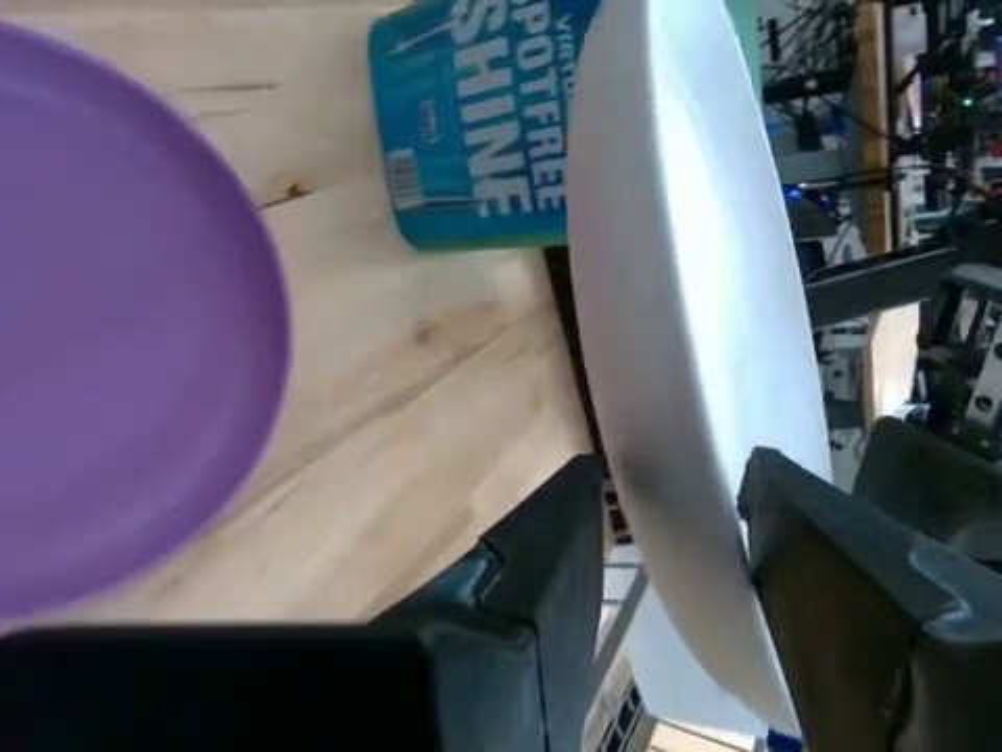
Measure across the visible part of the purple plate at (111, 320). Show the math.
Real size ≈ 19.1 cm
Opposite edges: (111, 69), (111, 583)
Size in the image = 583 − 69 = 514 px
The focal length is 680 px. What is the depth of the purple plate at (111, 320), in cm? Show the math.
Distance from the camera = focal length × real size ÷ size in the image = 680 × 19.1 ÷ 514 = 25.3 cm
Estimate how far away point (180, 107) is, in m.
0.290
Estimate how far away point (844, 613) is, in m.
0.071
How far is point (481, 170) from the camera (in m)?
0.360
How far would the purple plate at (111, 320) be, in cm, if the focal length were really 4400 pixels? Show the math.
Distance from the camera = focal length × real size ÷ size in the image = 4400 × 19.1 ÷ 514 = 163.5 cm
